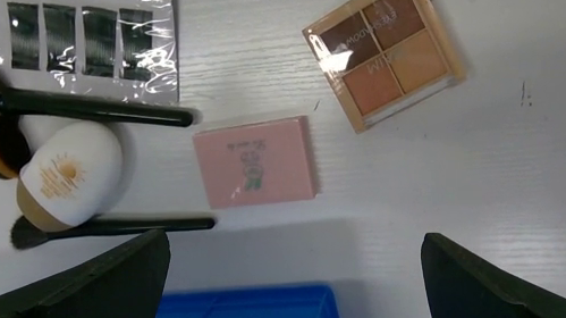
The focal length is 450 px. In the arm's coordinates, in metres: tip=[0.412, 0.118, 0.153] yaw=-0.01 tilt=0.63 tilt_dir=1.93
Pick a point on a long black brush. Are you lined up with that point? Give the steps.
Long black brush: pixel (91, 110)
Where the gripper would land, going straight down: (358, 155)
Error right in the image ≈ -0.180 m
Error up in the image ≈ 0.022 m
Image right, in the arm's axes = (cos(yaw), sin(yaw)) = (cos(-0.01), sin(-0.01)) = (1.000, -0.010)
Image up, in the arm's axes = (-sin(yaw), cos(yaw)) = (0.010, 1.000)
Move = error right × image right + error up × image up = -0.180 × (1.000, -0.010) + 0.022 × (0.010, 1.000) = (-0.180, 0.024) m
Goal = tip + move = (0.412, 0.118) + (-0.180, 0.024) = (0.232, 0.142) m
Distance to move = √((-0.180)² + 0.024²) = 0.182 m
Lined up (within 0.02 m)? 0.182 ≥ 0.02, so no
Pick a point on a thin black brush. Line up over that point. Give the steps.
Thin black brush: pixel (108, 224)
Where the gripper would land, going straight down: (358, 155)
Error right in the image ≈ -0.184 m
Error up in the image ≈ -0.063 m
Image right, in the arm's axes = (cos(yaw), sin(yaw)) = (cos(-0.01), sin(-0.01)) = (1.000, -0.010)
Image up, in the arm's axes = (-sin(yaw), cos(yaw)) = (0.010, 1.000)
Move = error right × image right + error up × image up = -0.184 × (1.000, -0.010) + (-0.063) × (0.010, 1.000) = (-0.185, -0.061) m
Goal = tip + move = (0.412, 0.118) + (-0.185, -0.061) = (0.227, 0.057) m
Distance to move = √((-0.185)² + (-0.061)²) = 0.195 m
Already lined up (within 0.02 m)? 0.195 ≥ 0.02, so no
